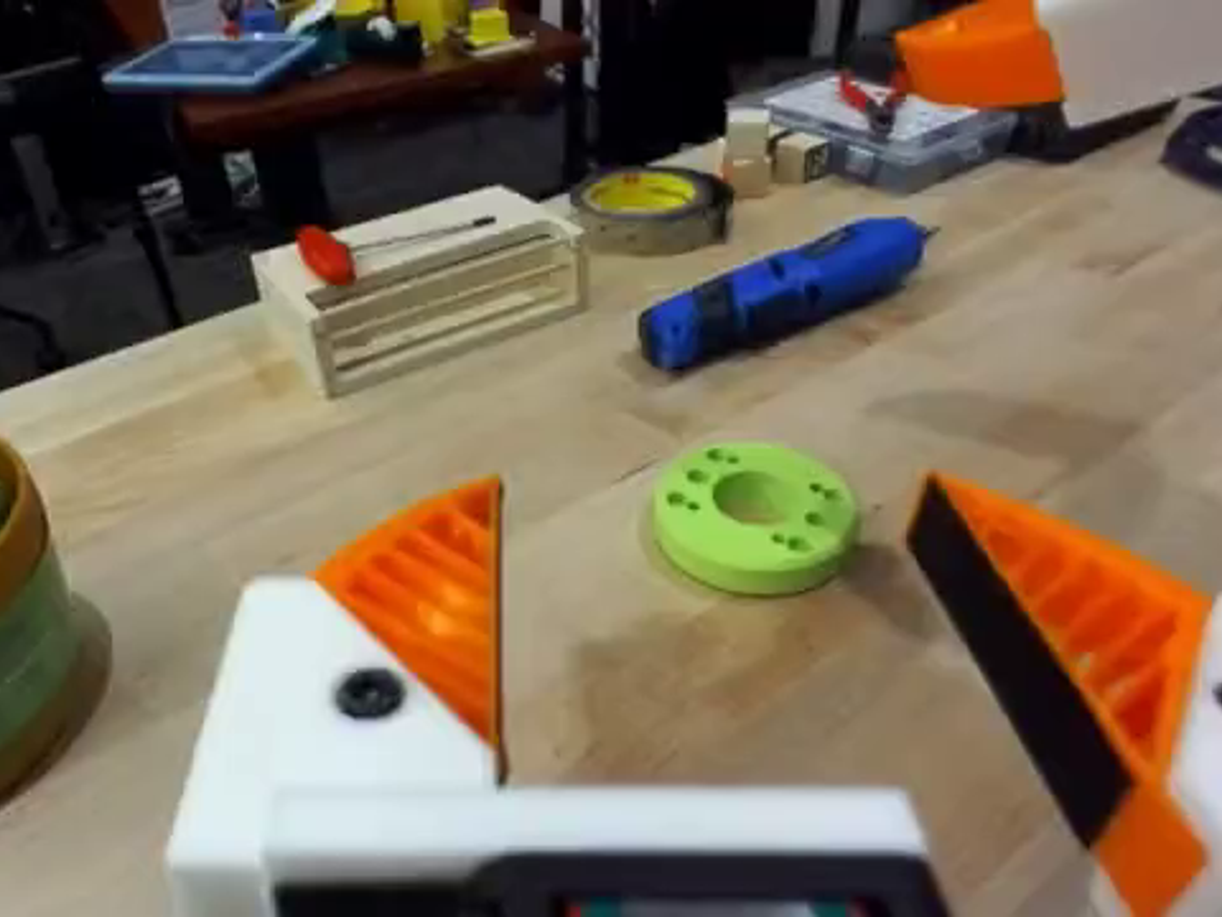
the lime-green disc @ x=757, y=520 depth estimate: 0.43 metres.
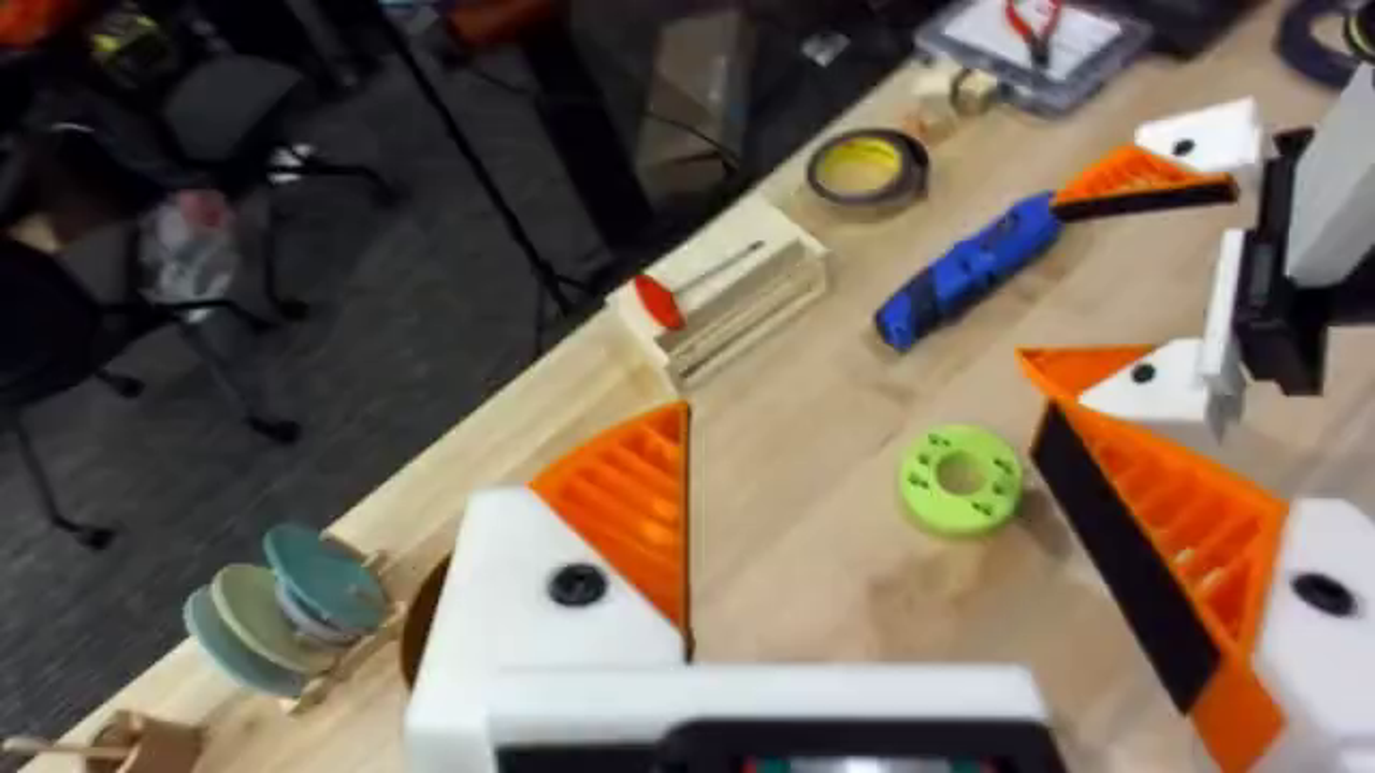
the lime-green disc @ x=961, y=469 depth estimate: 0.61 metres.
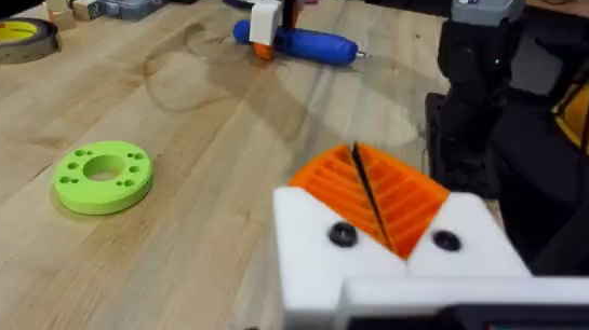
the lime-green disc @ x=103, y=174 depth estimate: 0.39 metres.
